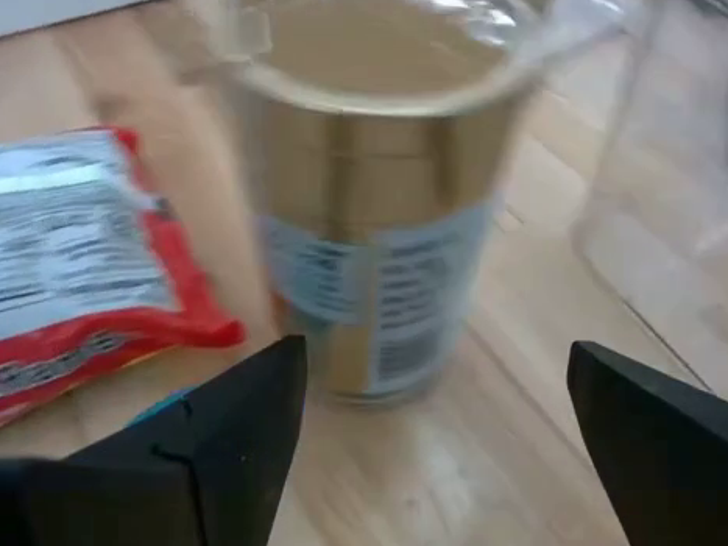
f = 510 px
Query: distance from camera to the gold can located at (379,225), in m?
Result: 0.089
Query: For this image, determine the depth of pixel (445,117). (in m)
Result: 0.075
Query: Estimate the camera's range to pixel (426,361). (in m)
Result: 0.141
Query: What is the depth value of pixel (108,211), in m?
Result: 0.165
